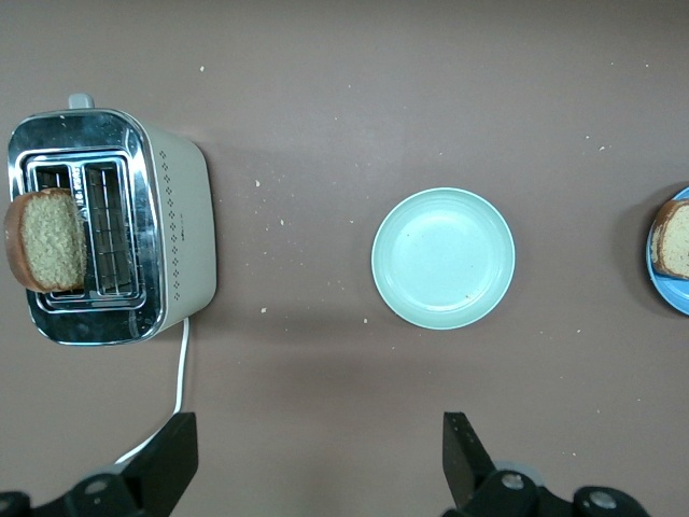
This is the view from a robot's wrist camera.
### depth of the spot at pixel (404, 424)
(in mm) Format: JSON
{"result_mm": 632}

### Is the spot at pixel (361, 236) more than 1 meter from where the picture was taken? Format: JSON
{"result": false}

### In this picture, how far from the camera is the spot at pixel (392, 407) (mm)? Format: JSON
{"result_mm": 630}

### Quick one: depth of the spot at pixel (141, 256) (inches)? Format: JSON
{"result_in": 17.0}

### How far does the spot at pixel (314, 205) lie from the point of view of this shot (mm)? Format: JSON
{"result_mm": 599}

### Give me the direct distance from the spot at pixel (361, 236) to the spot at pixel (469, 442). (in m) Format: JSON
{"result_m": 0.486}

